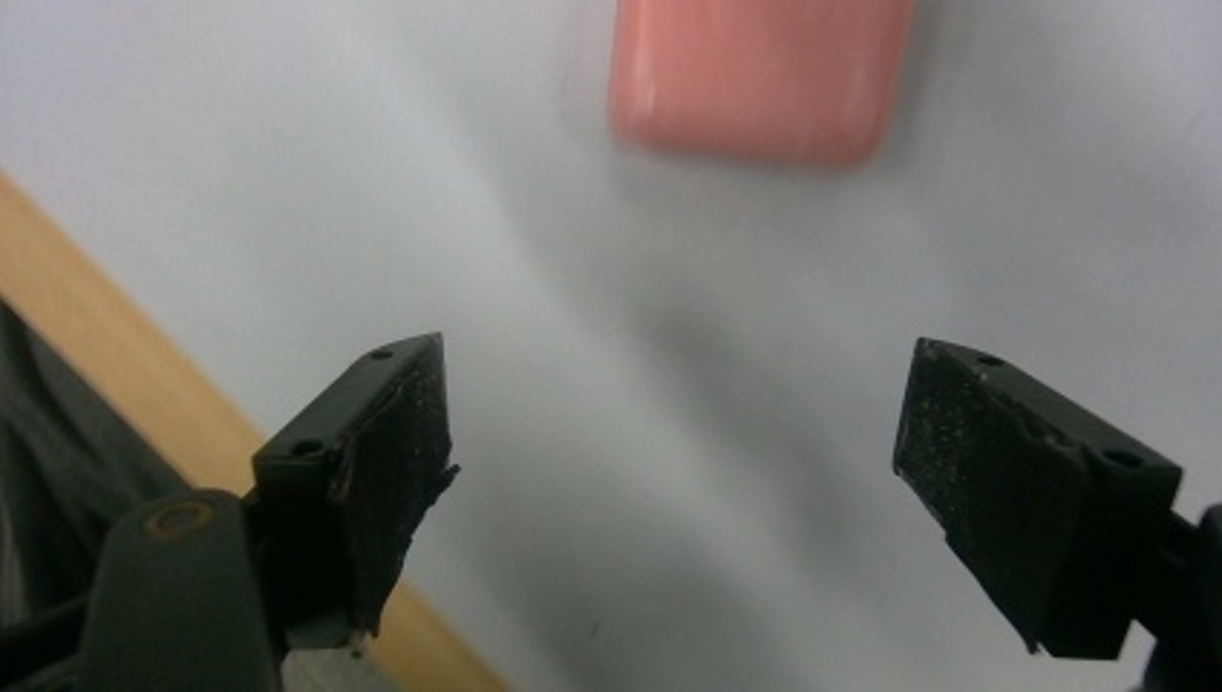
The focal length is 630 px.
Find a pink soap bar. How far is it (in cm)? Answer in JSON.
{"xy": [747, 79], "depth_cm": 11.2}
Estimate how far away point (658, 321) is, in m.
0.156
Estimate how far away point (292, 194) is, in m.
0.155
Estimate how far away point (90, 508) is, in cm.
18.6
